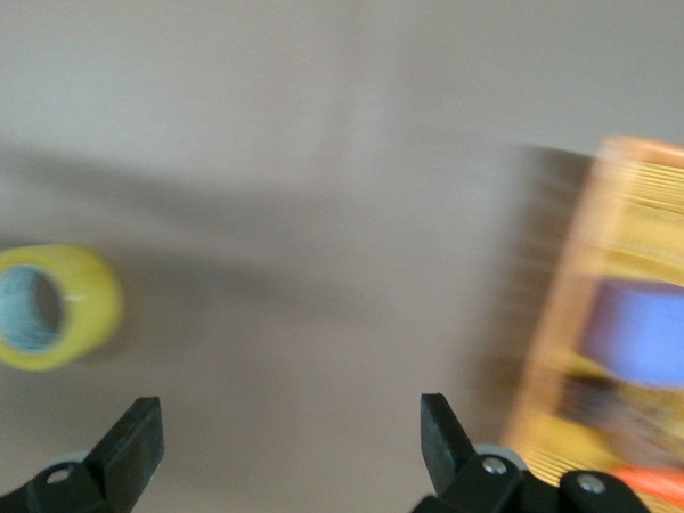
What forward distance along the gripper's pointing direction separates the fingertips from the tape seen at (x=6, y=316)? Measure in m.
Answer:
0.211
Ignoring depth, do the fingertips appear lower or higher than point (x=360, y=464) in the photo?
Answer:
higher
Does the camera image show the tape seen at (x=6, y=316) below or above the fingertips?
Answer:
above
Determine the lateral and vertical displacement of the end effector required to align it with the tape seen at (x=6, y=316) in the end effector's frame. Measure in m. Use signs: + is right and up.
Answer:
(-0.257, -0.029)
